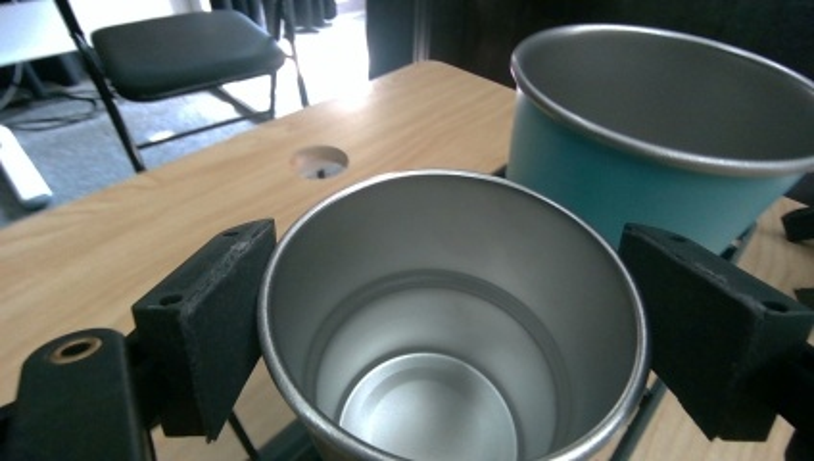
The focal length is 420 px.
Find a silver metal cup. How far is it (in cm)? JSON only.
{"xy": [452, 325], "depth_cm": 12.9}
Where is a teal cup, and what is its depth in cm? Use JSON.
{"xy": [615, 173], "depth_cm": 10.1}
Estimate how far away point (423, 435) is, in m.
0.11
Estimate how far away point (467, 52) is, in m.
1.48
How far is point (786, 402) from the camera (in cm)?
6.5
